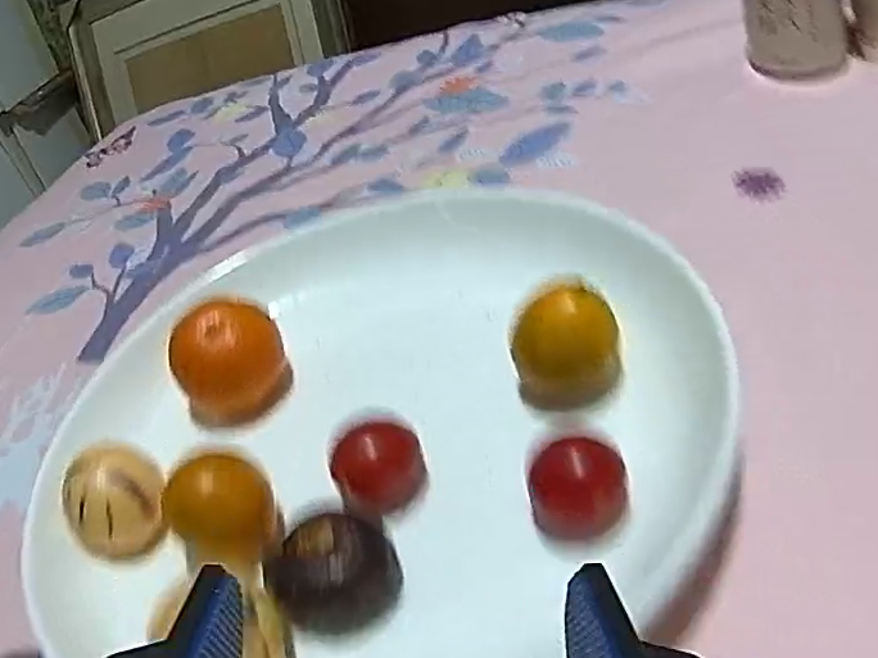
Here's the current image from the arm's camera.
Between the red cherry tomato @ 576,473 and the white plate @ 398,300, the distance is 15.1cm.
The physical width of the orange @ 226,358 comes out to 4.4cm.
The breadth of the red cherry tomato @ 576,473 is about 2.8cm.
The red cherry tomato @ 576,473 and the orange @ 226,358 differ in depth, and the closer of them is the red cherry tomato.
The white plate sits 34.5cm from the camera.
